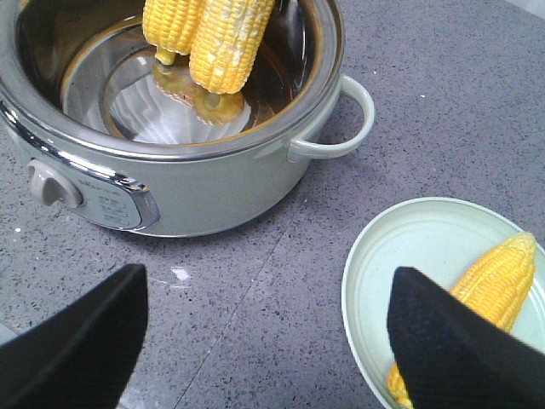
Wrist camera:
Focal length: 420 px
Input: So how far away from us is the point at (503, 394) in this picture? Round it.
Output: 7 cm
Input: Does the gap between the lens and the point at (296, 69) exceed 70 cm?
Output: No
Input: For this image, determine the depth of the point at (313, 336). Round it.
Output: 33 cm
Input: Give the range difference of the point at (166, 389) relative to the point at (262, 153). Round it.
Output: 5 cm
Input: does the camera sit more than 70 cm from the point at (58, 88)
Output: No
Input: The point at (262, 153) and the point at (129, 127): distance? Round it.
Output: 15 cm
Input: Between the point at (503, 394) and the point at (313, 336), how far is it? Round it.
Output: 28 cm
